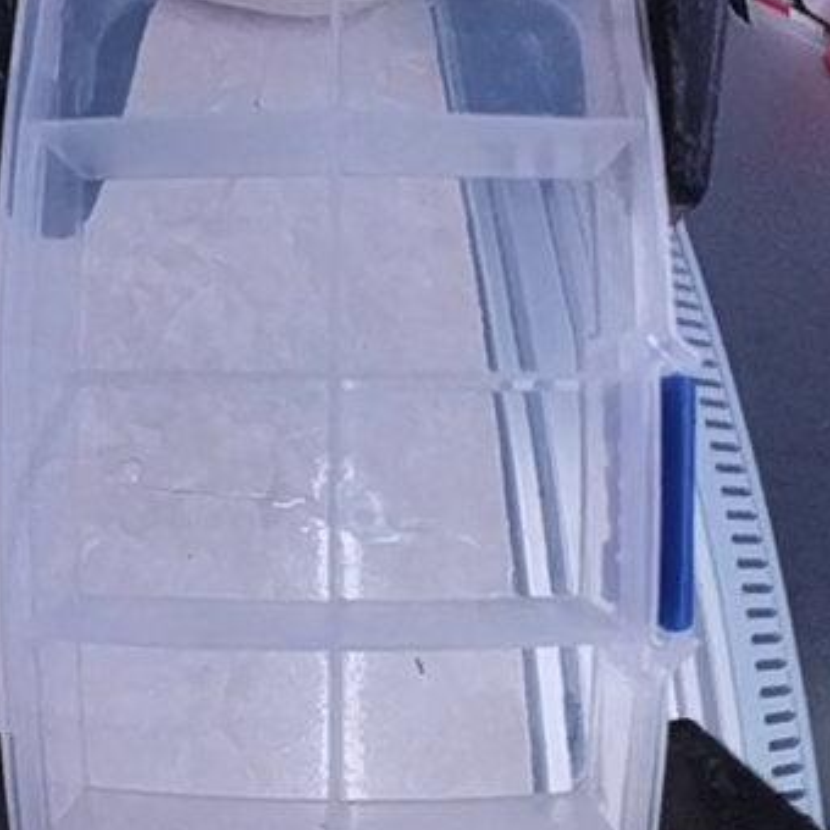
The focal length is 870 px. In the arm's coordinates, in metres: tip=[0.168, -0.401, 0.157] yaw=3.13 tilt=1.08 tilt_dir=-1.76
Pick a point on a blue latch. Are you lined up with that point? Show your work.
Blue latch: at (674, 501)
Going straight down, the gripper lands at: (171, 824)
Gap right in the image: about 0.019 m
Gap up in the image: about 0.019 m
Image right, in the arm's axes = (cos(yaw), sin(yaw)) = (cos(3.13), sin(3.13)) = (-1.000, 0.012)
Image up, in the arm's axes = (-sin(yaw), cos(yaw)) = (-0.012, -1.000)
Move = gap right * image right + gap up * image up = 0.019 * (-1.000, 0.012) + 0.019 * (-0.012, -1.000) = (-0.019, -0.019) m
Target = tip + move = (0.168, -0.401) + (-0.019, -0.019) = (0.149, -0.420) m
Length of the move = sqrt((-0.019)^2 + (-0.019)^2) = 0.027 m
Lined up (within 0.02 m)? 0.027 >= 0.02, so no
